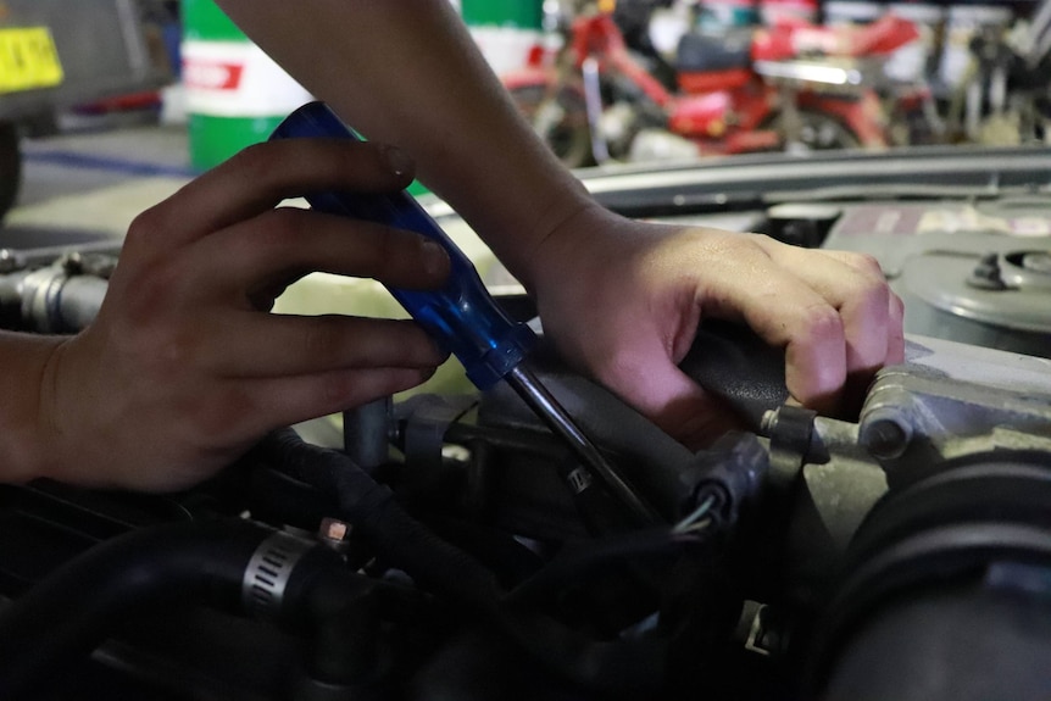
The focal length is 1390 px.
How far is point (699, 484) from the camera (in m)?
0.435
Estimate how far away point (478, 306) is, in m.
0.510
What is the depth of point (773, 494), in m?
0.468
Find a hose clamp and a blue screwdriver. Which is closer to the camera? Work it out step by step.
Hose clamp: pixel (271, 573), depth: about 45.9 cm
Blue screwdriver: pixel (465, 311), depth: about 50.8 cm
Compare the depths: 45.9 < 50.8
Answer: hose clamp
